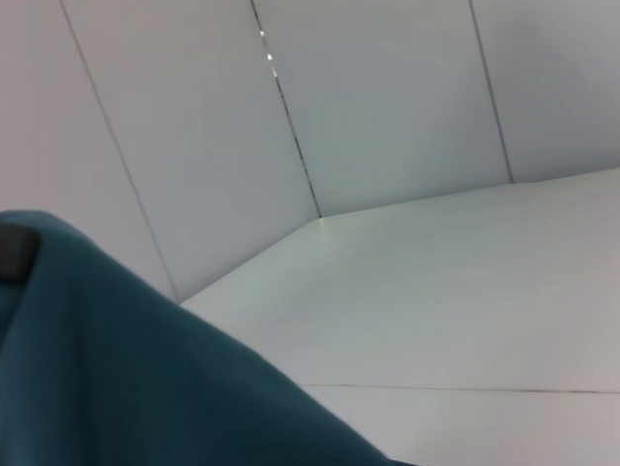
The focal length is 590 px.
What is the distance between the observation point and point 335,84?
3.542ft

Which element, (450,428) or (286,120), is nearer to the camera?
(450,428)

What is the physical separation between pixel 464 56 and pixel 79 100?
57.4 cm

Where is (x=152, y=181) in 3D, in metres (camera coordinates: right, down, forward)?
(-0.239, -0.078, 0.909)

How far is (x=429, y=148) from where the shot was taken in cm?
101.7

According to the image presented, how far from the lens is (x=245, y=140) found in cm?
107.4

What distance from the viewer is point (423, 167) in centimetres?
103.5

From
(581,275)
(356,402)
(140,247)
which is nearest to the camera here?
(356,402)

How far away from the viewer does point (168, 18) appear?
97.3cm

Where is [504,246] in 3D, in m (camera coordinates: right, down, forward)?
(0.224, 0.015, 0.686)

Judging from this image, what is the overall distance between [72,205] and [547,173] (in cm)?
69.3

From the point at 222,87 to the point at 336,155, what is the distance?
245 millimetres

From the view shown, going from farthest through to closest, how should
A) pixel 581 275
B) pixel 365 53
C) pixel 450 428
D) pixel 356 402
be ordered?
pixel 365 53, pixel 581 275, pixel 356 402, pixel 450 428

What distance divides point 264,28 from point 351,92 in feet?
0.71

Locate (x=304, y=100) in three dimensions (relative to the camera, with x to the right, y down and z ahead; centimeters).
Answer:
(-1.1, -25.1, 113.1)

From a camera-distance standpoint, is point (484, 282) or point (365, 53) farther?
point (365, 53)

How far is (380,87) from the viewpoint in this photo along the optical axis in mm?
1030

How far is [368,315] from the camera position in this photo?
0.61m

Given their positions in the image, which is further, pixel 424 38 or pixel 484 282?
pixel 424 38

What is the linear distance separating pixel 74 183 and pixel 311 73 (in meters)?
0.49

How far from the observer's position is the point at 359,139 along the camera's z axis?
109.1cm

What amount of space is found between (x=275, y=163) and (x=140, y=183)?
12.21 inches

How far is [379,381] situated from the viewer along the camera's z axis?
0.47 metres
